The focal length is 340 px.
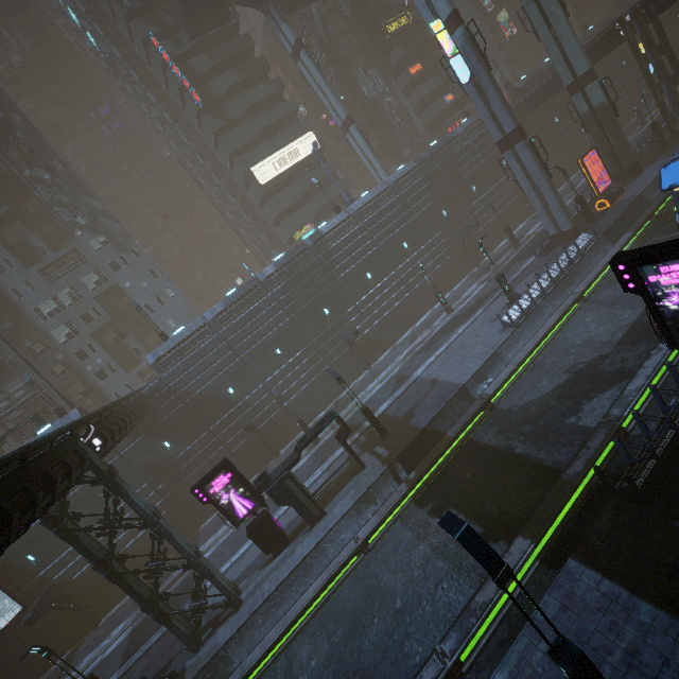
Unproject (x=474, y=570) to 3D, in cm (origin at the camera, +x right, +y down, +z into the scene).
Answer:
(495, 845, 1243)

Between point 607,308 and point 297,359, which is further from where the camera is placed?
point 297,359

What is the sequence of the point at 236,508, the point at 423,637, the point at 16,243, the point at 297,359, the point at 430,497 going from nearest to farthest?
the point at 423,637, the point at 430,497, the point at 236,508, the point at 297,359, the point at 16,243

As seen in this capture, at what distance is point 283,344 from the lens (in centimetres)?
3209

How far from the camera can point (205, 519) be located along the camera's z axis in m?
29.4

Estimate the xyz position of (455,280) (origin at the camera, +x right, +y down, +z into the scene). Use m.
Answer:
(13.33, -6.76, 38.97)

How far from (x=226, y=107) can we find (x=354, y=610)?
5084cm

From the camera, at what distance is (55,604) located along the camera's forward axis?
24.4 metres

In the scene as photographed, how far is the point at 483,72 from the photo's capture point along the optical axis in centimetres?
2467

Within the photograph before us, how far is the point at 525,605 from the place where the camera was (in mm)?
10406

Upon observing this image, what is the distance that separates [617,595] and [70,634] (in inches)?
1433

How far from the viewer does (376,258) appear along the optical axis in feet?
117

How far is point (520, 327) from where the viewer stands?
74.0 feet

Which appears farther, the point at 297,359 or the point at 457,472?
the point at 297,359

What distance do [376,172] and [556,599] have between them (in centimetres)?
4105

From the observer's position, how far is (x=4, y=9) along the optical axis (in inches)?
2201

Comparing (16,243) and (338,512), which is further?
(16,243)

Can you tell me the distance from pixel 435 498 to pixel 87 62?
8765 centimetres

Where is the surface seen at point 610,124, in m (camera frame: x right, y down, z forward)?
(23.85, -18.91, 29.88)

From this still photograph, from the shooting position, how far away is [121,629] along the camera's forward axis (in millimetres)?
23203

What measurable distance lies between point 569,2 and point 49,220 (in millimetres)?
110233

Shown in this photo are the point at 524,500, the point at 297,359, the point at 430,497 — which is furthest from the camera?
the point at 297,359

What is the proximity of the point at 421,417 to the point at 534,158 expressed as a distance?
71.2 feet
